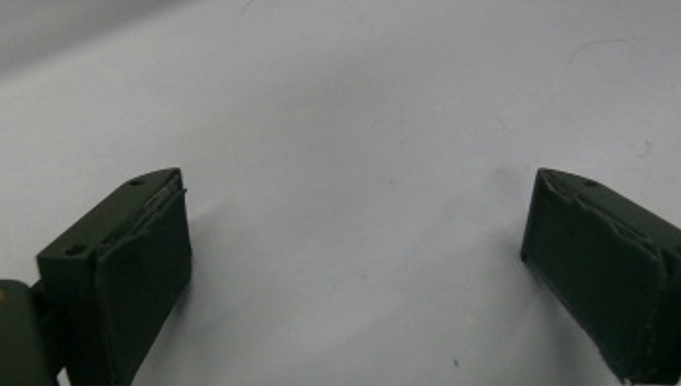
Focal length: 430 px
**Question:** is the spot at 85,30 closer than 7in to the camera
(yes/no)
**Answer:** Yes.

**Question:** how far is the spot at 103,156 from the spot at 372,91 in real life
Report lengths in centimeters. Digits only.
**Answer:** 7.9

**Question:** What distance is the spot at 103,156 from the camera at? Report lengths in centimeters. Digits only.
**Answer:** 11.6

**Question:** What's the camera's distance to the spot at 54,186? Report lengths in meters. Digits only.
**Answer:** 0.112

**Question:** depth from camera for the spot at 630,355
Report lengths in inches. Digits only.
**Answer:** 2.7

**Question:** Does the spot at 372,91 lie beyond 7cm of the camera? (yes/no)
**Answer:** Yes.

